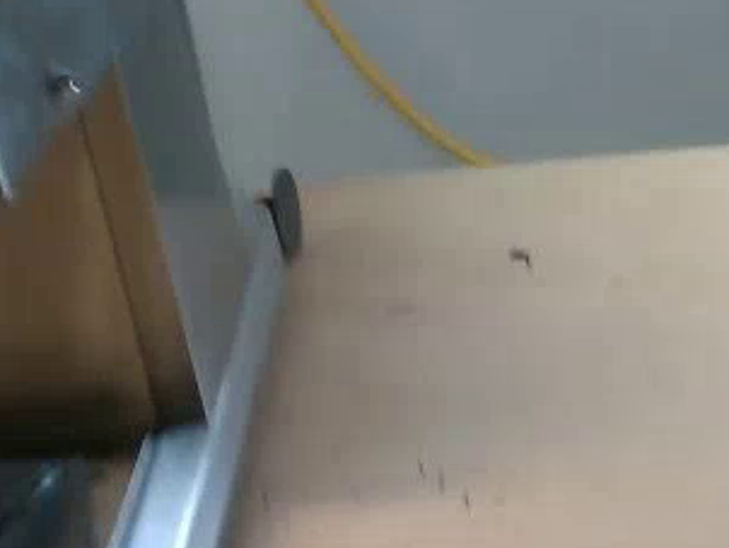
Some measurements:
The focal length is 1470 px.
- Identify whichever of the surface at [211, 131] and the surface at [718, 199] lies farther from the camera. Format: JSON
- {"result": "surface at [718, 199]"}
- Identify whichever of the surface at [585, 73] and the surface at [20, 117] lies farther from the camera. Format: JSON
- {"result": "surface at [585, 73]"}
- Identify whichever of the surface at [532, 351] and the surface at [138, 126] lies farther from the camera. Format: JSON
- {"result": "surface at [532, 351]"}
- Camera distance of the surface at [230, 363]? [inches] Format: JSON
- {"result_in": 26.1}
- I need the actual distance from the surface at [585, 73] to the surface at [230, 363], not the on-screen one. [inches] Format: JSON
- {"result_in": 28.1}
